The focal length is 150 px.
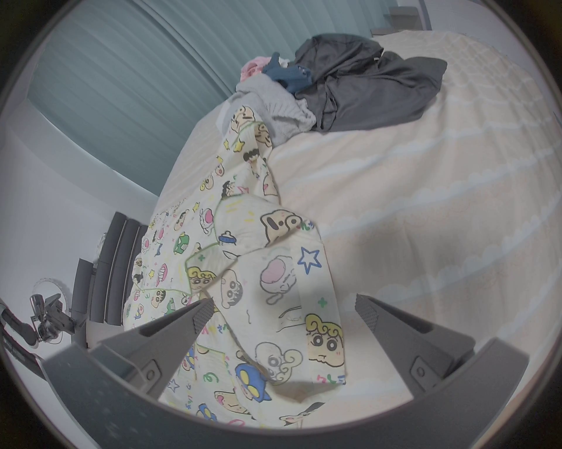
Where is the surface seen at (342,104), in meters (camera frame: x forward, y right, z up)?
(0.191, 0.097, 0.191)

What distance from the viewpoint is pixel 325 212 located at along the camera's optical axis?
0.161 m

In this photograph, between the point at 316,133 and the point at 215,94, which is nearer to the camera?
the point at 316,133

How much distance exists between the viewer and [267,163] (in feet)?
0.800

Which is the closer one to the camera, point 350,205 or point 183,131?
point 350,205

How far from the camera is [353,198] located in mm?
152

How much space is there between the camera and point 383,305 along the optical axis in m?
0.065

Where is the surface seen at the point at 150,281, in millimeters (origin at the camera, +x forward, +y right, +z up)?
(273, -305, -133)

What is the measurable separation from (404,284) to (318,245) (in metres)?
0.088

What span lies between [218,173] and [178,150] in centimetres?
163.2

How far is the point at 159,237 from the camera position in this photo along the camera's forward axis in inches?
13.60

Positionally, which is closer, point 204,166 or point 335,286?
point 335,286

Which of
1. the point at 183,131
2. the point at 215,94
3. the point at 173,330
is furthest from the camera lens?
the point at 183,131

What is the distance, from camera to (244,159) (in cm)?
24.6

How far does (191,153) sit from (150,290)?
1.800 feet

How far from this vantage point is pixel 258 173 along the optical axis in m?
0.218

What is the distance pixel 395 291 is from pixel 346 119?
23.4 cm

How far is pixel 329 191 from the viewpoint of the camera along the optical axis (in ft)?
0.555

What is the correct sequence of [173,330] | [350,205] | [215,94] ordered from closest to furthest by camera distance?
1. [173,330]
2. [350,205]
3. [215,94]

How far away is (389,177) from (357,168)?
39 millimetres

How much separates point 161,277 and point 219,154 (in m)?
0.282

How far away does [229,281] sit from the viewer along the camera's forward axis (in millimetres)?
184

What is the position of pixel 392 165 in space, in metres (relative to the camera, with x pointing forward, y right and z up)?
(0.143, 0.128, 0.068)
